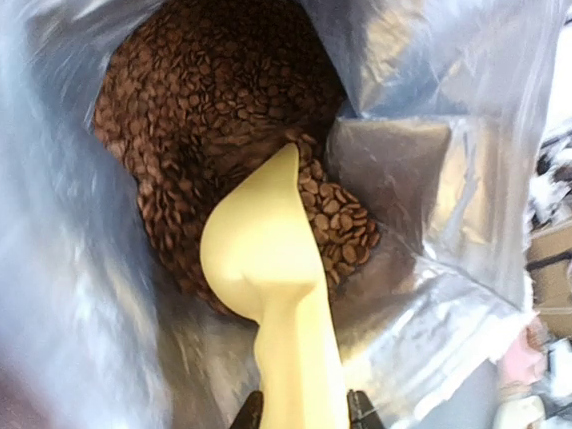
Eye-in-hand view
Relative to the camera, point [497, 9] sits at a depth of 6.2 cm.
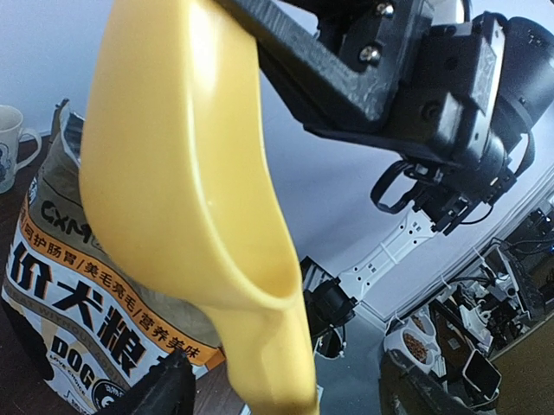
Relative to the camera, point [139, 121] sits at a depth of 5.2 cm.
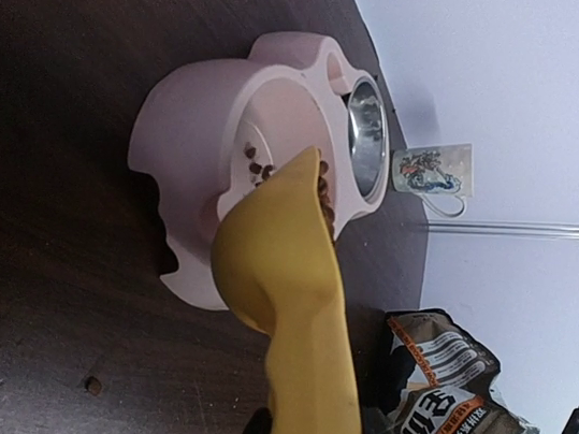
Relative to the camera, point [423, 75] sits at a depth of 57.1 cm.
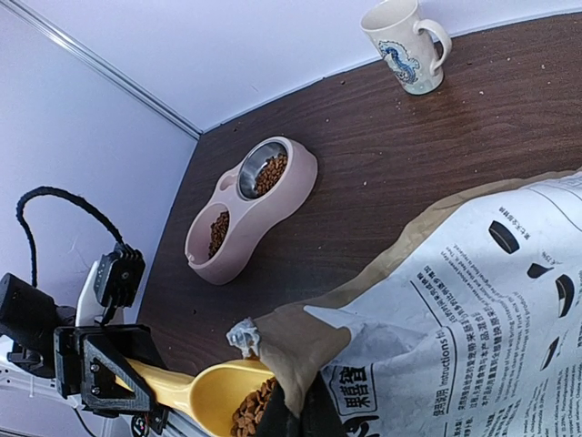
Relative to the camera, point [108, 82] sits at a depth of 73.2 cm.
